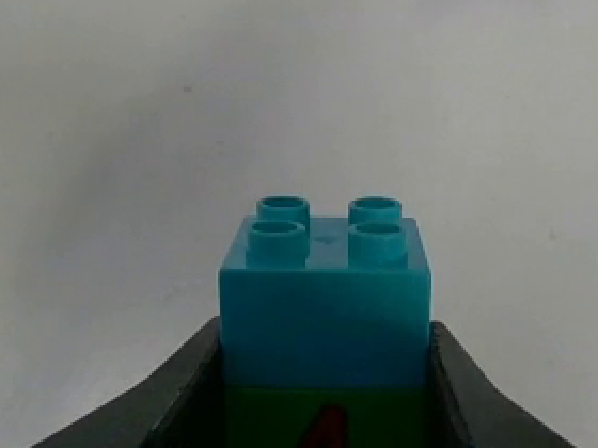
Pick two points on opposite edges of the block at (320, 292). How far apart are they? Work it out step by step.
Physical span: about 3.1 cm
Opposite edges: (221, 292), (430, 292)
Span in the image = 430 - 221 = 209 px
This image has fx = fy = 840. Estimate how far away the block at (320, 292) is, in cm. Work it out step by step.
Distance = focal length * physical span / span in the image = 840 * 3.1 / 209 = 12.5 cm
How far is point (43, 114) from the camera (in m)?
0.29
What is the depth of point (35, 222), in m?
0.29
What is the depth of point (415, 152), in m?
0.36
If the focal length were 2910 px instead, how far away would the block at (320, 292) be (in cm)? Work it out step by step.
Distance = focal length * physical span / span in the image = 2910 * 3.1 / 209 = 43.2 cm
